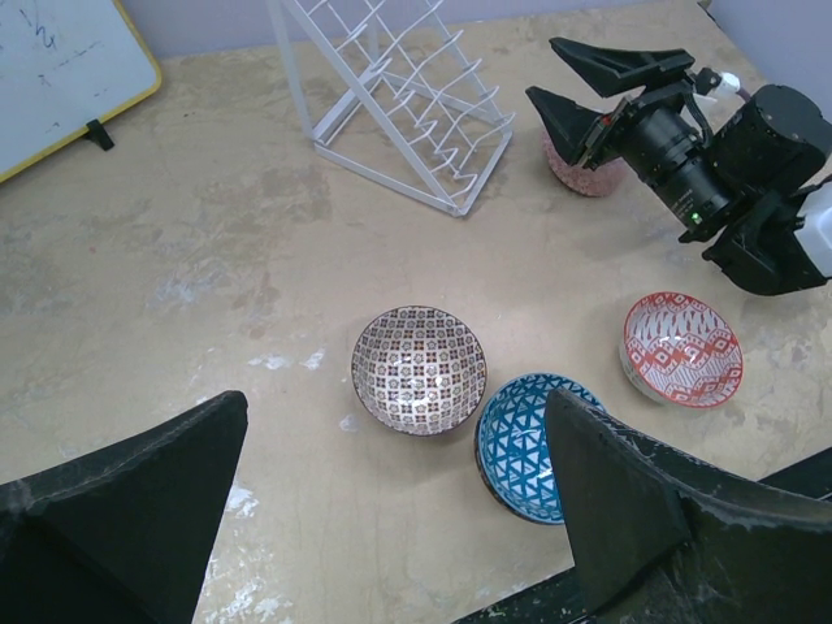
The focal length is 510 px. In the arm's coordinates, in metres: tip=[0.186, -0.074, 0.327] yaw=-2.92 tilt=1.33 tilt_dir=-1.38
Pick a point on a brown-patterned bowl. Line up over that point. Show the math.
Brown-patterned bowl: pixel (420, 371)
Where the gripper would land: (366, 522)
Error right in the image: about 0.044 m
Error up in the image: about 0.133 m
Image right, in the arm's axes = (cos(yaw), sin(yaw)) = (cos(-2.92), sin(-2.92)) = (-0.976, -0.220)
Image up, in the arm's axes = (-sin(yaw), cos(yaw)) = (0.220, -0.976)
Move = error right * image right + error up * image up = 0.044 * (-0.976, -0.220) + 0.133 * (0.220, -0.976) = (-0.014, -0.139) m
New position = tip + move = (0.186, -0.074) + (-0.014, -0.139) = (0.172, -0.213) m
Length of the move = sqrt((-0.014)^2 + (-0.139)^2) = 0.140 m
Lined up before moving (within 0.02 m)? 0.140 >= 0.02, so no
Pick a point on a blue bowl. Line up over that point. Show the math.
Blue bowl: pixel (510, 438)
Where the gripper would land: (366, 522)
Error right in the image: about 0.121 m
Error up in the image: about 0.066 m
Image right, in the arm's axes = (cos(yaw), sin(yaw)) = (cos(-2.92), sin(-2.92)) = (-0.976, -0.220)
Image up, in the arm's axes = (-sin(yaw), cos(yaw)) = (0.220, -0.976)
Move = error right * image right + error up * image up = 0.121 * (-0.976, -0.220) + 0.066 * (0.220, -0.976) = (-0.104, -0.091) m
New position = tip + move = (0.186, -0.074) + (-0.104, -0.091) = (0.082, -0.165) m
Length of the move = sqrt((-0.104)^2 + (-0.091)^2) = 0.138 m
Lined up before moving (within 0.02 m)? 0.138 >= 0.02, so no
